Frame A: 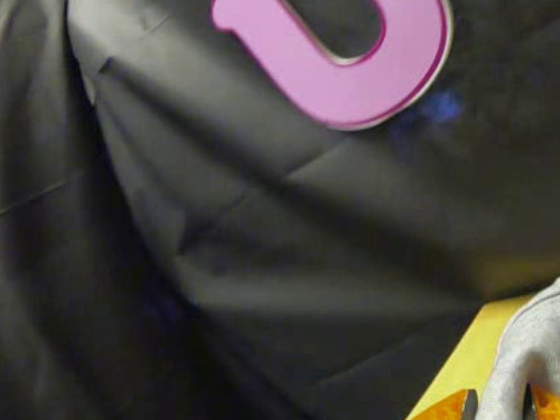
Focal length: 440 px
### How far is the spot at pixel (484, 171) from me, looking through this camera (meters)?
The depth is 0.42 metres.

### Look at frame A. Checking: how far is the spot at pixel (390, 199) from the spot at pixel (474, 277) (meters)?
I get 0.17 metres.

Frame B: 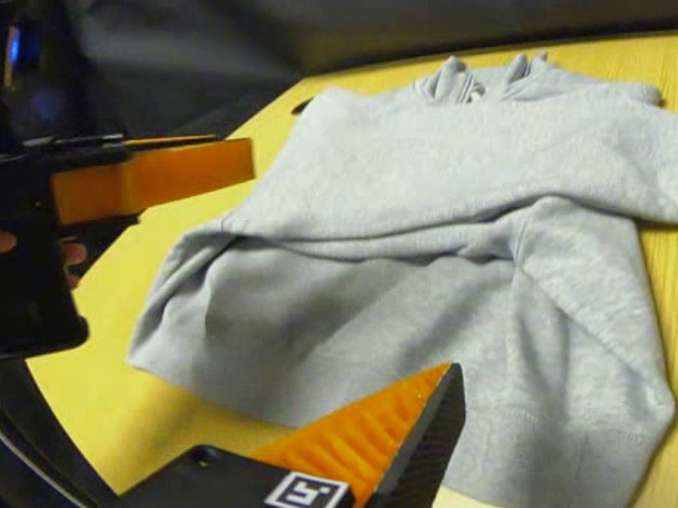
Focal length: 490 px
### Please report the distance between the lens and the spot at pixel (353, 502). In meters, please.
About 0.09 metres from the camera.

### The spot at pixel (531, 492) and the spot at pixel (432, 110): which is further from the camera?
It's the spot at pixel (432, 110).

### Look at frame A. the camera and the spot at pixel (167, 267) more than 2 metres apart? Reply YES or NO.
NO

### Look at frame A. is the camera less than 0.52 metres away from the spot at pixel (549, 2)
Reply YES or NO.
YES

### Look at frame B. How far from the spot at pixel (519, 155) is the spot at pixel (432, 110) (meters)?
I get 0.15 metres.

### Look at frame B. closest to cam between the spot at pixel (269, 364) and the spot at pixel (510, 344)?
Looks like the spot at pixel (510, 344).

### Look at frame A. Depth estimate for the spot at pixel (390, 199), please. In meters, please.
That's 0.49 metres.

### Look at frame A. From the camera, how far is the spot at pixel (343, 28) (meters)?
It's 0.43 metres away.

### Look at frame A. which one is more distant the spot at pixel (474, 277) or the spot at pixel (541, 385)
That's the spot at pixel (474, 277).

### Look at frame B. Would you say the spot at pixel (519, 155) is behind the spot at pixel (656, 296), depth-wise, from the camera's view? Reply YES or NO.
YES

